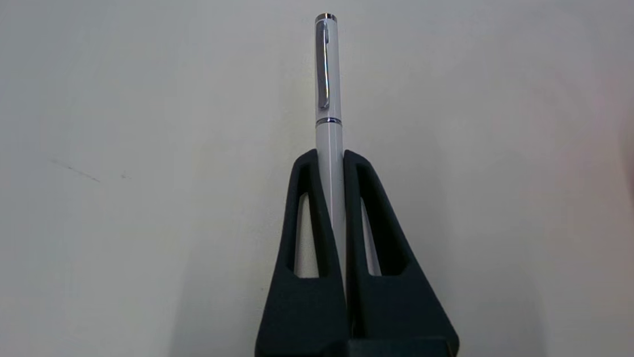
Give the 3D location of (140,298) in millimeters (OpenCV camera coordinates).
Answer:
(-55, 38, 113)

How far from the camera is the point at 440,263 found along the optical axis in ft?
0.388

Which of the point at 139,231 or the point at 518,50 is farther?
the point at 518,50

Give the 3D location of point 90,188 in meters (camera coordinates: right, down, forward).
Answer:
(-0.079, 0.004, 0.124)

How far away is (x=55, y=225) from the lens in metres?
0.120

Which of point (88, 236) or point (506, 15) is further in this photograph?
point (506, 15)

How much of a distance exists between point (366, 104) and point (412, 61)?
27 millimetres

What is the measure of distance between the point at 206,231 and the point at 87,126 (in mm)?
62

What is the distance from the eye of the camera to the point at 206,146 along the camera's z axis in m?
0.130

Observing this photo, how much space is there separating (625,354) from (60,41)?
0.742ft

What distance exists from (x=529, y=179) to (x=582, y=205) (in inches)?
0.73

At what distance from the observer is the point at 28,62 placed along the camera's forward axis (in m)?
0.141

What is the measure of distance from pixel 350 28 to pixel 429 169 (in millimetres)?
67

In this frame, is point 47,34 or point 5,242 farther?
point 47,34

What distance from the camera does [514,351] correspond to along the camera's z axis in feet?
0.360

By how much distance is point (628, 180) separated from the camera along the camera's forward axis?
12.9 cm

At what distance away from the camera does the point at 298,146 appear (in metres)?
0.131

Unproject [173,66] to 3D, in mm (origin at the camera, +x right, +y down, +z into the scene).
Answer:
(-56, -44, 142)

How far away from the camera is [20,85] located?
0.451 feet

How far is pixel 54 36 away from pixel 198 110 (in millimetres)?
72

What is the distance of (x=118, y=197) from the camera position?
12.4cm
